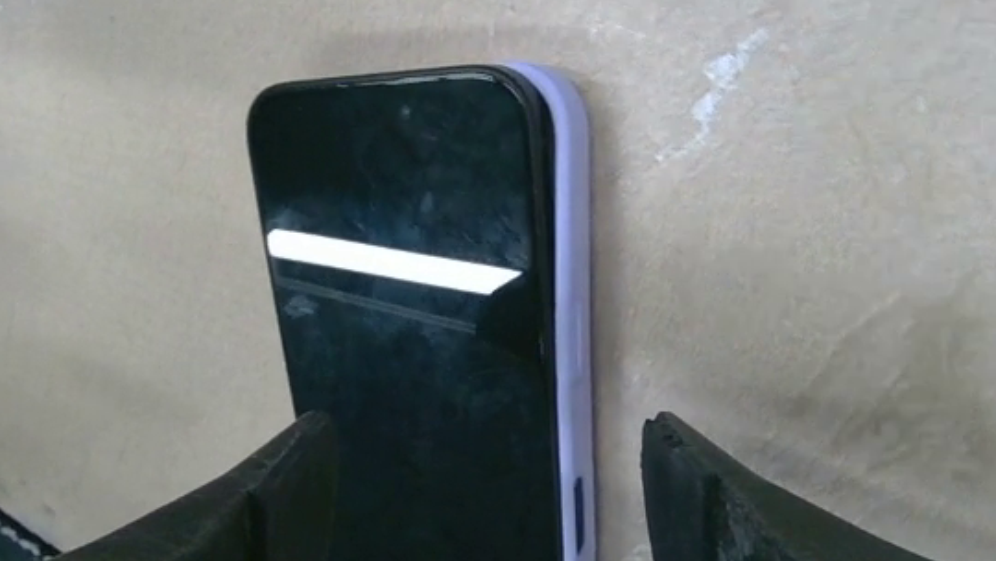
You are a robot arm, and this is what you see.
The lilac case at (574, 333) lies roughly 30 millimetres from the fingertips.
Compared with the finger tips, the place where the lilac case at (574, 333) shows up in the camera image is higher.
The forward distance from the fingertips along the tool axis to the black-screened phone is 28 millimetres.
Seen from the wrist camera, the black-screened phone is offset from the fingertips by 16 millimetres left.
